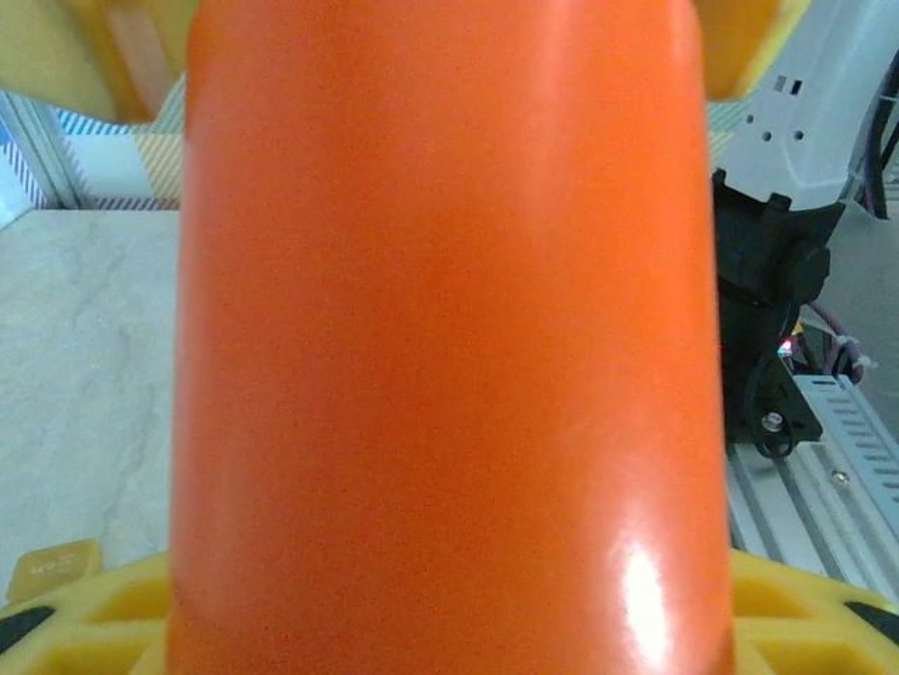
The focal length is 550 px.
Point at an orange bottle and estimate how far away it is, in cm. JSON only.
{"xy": [451, 467], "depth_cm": 4.7}
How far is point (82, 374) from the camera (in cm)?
46.1
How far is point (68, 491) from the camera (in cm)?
36.9
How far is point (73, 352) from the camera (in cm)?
48.5
